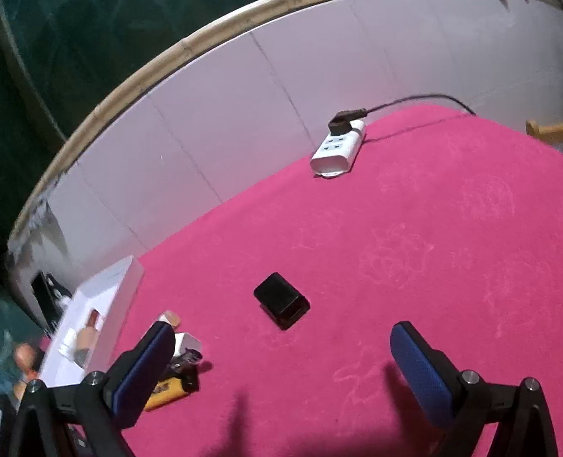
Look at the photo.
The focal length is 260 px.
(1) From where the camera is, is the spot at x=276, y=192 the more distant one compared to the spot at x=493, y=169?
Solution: yes
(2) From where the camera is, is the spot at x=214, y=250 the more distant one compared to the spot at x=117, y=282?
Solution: no
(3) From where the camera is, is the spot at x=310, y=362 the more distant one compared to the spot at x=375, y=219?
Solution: no
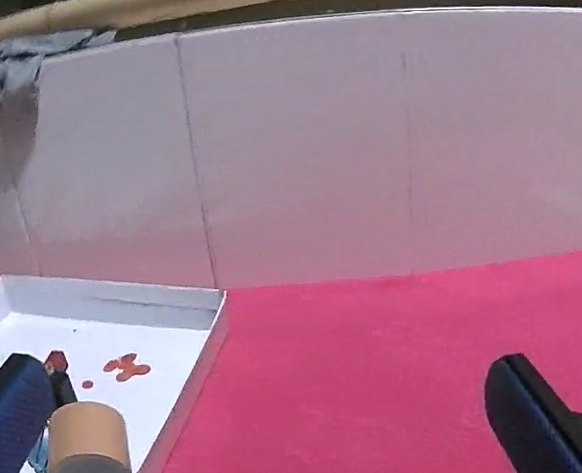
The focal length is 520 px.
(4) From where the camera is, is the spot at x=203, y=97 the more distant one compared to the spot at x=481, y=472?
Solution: yes
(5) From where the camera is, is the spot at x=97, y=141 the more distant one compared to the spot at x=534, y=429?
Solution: yes
